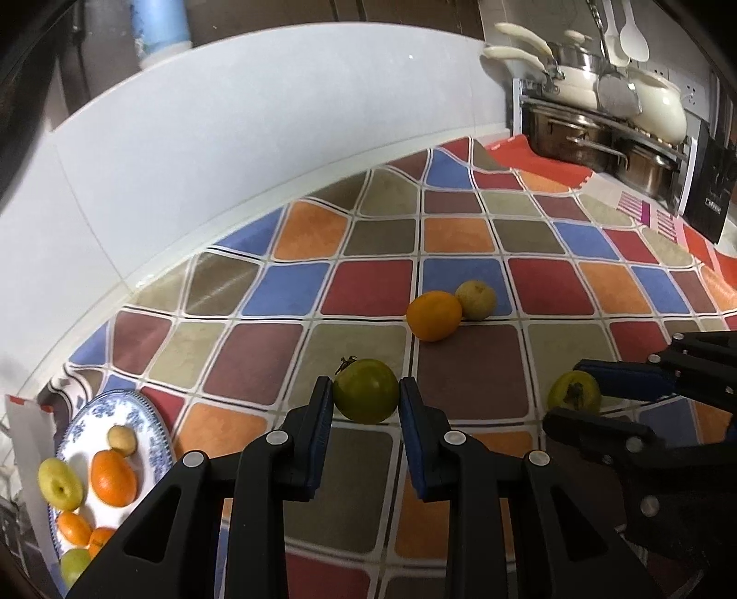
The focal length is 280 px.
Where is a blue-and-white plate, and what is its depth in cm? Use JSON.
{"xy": [147, 414], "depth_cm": 15.3}
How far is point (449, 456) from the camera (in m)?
0.073
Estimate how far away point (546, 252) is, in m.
0.222
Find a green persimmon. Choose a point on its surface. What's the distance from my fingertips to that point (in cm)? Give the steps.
Where the fingertips would meet: at (364, 386), depth ~ 13.1 cm
Green persimmon: at (365, 391), depth ~ 11.2 cm
Forward = object depth - fingertip depth = 11.2 - 13.1 = -1.9 cm
Right of the fingertips ~ 0.1 cm
Down from the fingertips ~ -0.3 cm
Total distance = sqrt(forward**2 + right**2 + down**2) = sqrt((-1.9)**2 + 0.1**2 + (-0.3)**2) = 1.9 cm
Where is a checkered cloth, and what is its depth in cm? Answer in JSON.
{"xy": [378, 286], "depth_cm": 22.4}
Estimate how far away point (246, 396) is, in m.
0.170
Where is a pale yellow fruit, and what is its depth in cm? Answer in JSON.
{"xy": [475, 300], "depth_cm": 16.8}
